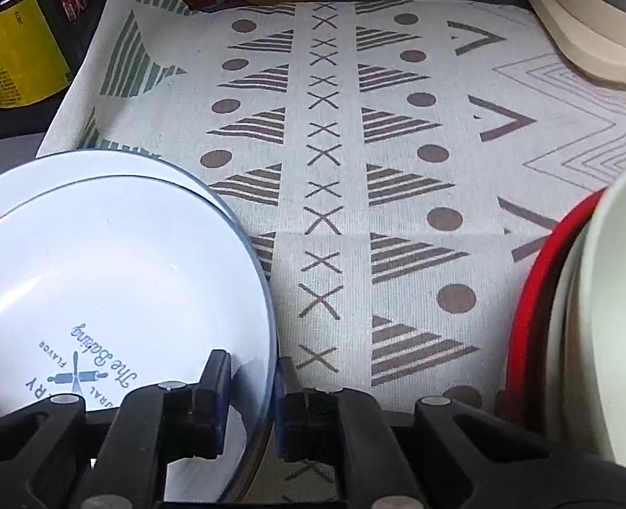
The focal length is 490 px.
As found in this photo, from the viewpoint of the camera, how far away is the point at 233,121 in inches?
11.74

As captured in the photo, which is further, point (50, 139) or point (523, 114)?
point (523, 114)

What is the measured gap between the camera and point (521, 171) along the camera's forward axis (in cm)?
26.4

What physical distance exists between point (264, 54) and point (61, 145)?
15.7cm

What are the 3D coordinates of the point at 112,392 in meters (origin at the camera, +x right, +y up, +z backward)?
(-0.073, -0.052, -0.169)

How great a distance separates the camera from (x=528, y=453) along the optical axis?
7.3cm

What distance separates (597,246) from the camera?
0.114m

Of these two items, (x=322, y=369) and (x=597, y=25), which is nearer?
(x=322, y=369)

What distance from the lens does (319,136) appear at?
0.940 feet

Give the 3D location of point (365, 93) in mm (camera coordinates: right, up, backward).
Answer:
(35, 103, -307)

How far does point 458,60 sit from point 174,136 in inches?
7.93

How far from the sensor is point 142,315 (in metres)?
0.184

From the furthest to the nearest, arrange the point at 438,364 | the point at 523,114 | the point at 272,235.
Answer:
the point at 523,114 > the point at 272,235 > the point at 438,364

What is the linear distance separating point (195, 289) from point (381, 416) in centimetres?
11.0

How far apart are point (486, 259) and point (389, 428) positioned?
16.9 centimetres

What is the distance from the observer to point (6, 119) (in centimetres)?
30.4

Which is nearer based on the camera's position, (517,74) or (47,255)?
(47,255)

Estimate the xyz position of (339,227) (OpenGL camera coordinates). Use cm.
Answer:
(1.3, 1.4, -24.9)

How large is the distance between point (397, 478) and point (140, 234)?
0.507ft

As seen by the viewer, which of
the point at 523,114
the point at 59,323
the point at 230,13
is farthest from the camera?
the point at 230,13

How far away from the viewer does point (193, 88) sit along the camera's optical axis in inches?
12.69

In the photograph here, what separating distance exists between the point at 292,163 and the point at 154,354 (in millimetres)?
142

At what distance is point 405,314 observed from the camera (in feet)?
0.728
